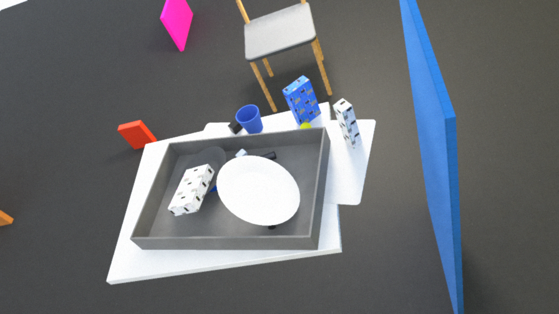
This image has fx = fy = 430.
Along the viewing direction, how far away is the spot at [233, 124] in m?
1.62 metres, roughly.

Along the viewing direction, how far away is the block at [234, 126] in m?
1.61 metres, roughly.

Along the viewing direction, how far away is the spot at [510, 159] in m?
2.11 metres, roughly.

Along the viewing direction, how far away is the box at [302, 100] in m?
1.47 metres, roughly.

